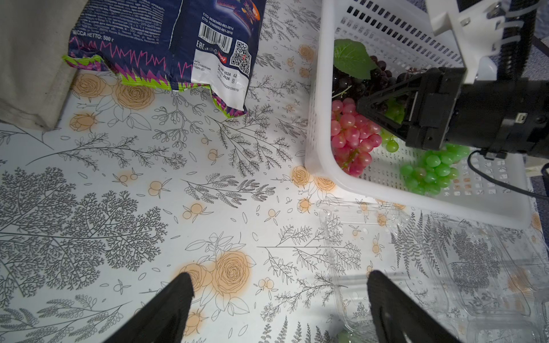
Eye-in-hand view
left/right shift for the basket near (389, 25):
0.16 metres to the right.
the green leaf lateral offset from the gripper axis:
0.11 metres to the right.
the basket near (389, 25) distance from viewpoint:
0.28 metres.
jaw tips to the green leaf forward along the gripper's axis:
0.24 metres.
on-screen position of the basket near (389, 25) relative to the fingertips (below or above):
Above.
